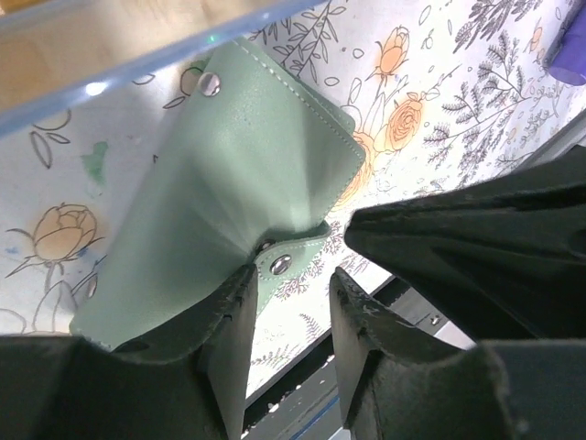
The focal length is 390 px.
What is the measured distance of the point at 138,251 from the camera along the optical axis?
0.123 metres

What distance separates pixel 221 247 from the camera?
138 mm

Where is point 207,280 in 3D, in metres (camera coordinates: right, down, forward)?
(-0.031, 0.022, 0.141)

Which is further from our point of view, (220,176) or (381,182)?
(381,182)

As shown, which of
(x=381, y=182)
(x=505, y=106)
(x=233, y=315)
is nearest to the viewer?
(x=233, y=315)

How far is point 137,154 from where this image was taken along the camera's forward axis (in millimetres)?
117

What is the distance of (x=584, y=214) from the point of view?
0.090 metres

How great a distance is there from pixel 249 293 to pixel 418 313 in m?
0.231

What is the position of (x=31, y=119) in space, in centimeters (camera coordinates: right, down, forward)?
(-6.3, -2.4, 9.5)

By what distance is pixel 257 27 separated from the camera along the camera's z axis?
0.118 m

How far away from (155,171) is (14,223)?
0.039 meters

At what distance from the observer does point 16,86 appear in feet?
0.295

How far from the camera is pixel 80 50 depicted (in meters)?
0.095

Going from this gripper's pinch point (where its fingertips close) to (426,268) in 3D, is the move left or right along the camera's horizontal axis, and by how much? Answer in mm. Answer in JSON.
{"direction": "right", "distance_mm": 46}

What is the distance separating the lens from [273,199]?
13.8cm

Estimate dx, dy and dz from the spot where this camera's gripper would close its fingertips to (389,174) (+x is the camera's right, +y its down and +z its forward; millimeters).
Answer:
(51, -44, 57)

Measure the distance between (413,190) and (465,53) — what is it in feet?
0.250

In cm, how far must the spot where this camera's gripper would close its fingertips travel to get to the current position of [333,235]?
5.8

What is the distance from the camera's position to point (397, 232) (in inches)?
5.05

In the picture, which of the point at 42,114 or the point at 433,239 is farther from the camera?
the point at 433,239

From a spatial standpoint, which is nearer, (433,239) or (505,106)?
(433,239)

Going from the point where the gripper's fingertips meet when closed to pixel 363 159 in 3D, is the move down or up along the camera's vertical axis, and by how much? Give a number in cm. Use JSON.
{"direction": "up", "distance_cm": 4.4}

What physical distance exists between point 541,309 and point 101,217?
0.133 m

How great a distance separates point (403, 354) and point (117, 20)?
0.099 m

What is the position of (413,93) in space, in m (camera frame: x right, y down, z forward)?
(0.057, -0.060, 0.187)

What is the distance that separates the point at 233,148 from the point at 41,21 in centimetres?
5.4

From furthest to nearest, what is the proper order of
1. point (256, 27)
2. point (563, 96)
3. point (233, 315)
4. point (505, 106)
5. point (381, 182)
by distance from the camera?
point (563, 96) → point (505, 106) → point (381, 182) → point (256, 27) → point (233, 315)
